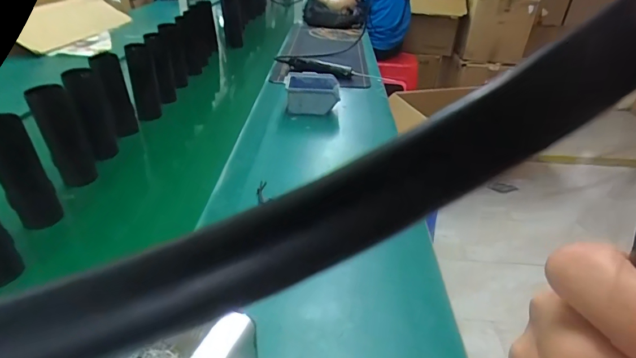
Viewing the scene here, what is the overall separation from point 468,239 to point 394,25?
147.5 centimetres

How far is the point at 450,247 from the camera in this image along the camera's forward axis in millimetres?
1746

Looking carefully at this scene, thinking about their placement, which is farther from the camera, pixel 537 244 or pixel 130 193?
pixel 537 244

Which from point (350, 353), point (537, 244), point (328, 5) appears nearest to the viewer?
point (350, 353)

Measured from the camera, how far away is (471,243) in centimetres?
179.2

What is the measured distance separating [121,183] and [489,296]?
132.1 centimetres

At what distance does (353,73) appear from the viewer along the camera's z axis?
126.4 centimetres

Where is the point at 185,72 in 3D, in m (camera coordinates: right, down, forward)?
(-0.389, -0.313, 1.164)

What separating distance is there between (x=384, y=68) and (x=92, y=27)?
1615 millimetres

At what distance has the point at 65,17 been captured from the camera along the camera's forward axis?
6.029ft

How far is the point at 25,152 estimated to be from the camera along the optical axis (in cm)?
56.9

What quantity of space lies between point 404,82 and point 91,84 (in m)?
2.172

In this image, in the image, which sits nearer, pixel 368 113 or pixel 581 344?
pixel 581 344

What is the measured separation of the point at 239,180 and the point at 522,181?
2.208 metres

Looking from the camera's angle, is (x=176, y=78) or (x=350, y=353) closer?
(x=350, y=353)

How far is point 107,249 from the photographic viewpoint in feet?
2.722

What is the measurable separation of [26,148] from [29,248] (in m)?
0.173

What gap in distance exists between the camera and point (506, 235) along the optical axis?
6.154 feet

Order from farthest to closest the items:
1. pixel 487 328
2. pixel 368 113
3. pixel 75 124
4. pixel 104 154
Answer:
1. pixel 487 328
2. pixel 368 113
3. pixel 104 154
4. pixel 75 124

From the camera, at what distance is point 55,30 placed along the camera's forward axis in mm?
1840

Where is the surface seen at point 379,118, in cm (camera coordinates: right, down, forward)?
(16.1, -15.7, 103.2)

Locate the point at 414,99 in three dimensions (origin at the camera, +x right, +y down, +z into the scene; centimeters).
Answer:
(60.0, -49.5, 245.5)

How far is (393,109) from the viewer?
7.542 ft
